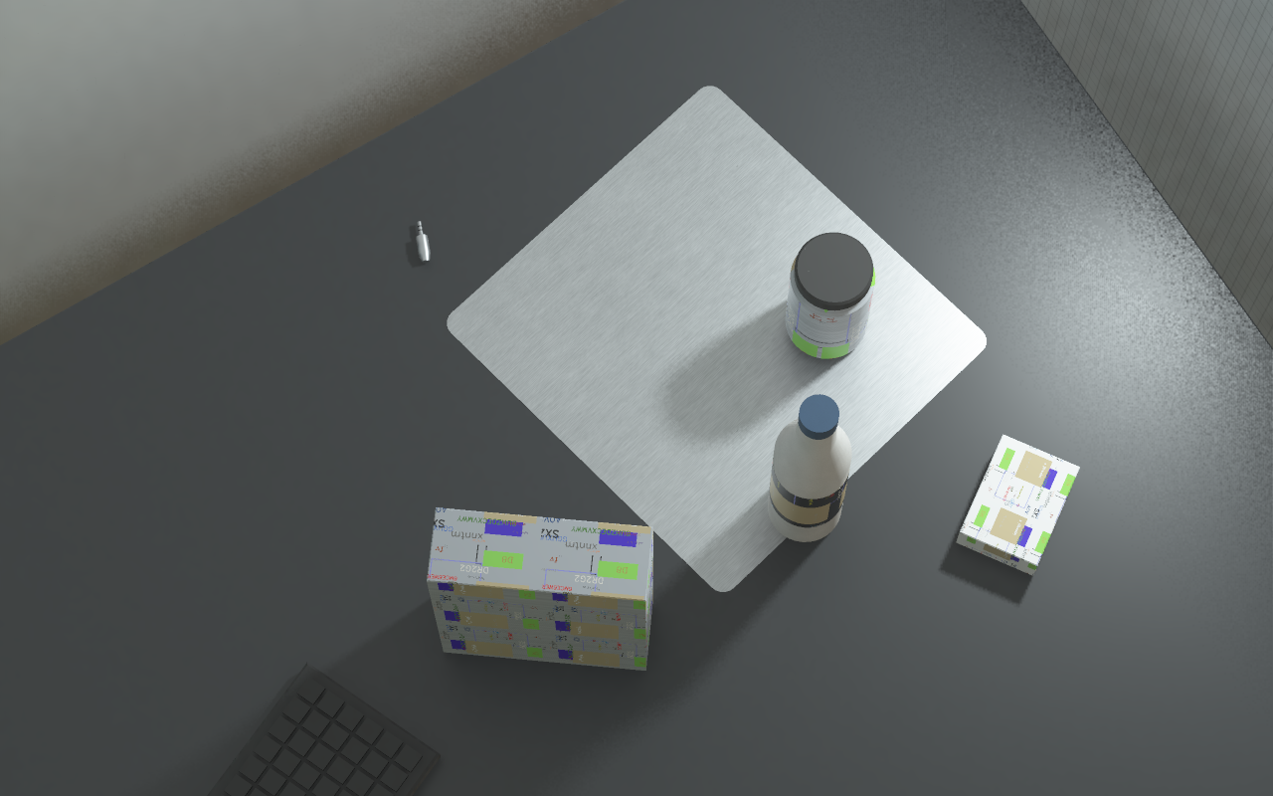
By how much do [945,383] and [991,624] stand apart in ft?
0.68

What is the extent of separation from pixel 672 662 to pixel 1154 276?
519 mm

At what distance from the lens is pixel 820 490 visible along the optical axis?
2409 millimetres

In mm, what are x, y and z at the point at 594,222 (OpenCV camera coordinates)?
(-35, -147, 2631)

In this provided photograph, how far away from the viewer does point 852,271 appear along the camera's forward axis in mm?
2484

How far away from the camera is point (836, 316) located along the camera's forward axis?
249.3cm

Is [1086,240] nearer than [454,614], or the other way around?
[454,614]

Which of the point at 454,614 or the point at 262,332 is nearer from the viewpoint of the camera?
the point at 454,614

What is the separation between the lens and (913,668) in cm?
250.3

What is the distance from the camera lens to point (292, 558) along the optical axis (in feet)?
8.32

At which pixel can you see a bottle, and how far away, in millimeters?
[810,472], 2391 millimeters

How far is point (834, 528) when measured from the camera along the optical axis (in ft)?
8.34

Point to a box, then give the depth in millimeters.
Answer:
[542, 588], 2312 millimeters

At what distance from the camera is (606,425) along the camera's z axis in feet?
8.44

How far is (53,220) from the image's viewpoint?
9.932 ft

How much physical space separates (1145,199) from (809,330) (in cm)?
32.4

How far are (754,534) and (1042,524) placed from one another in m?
0.23

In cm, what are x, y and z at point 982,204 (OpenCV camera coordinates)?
(28.9, -16.2, 263.5)
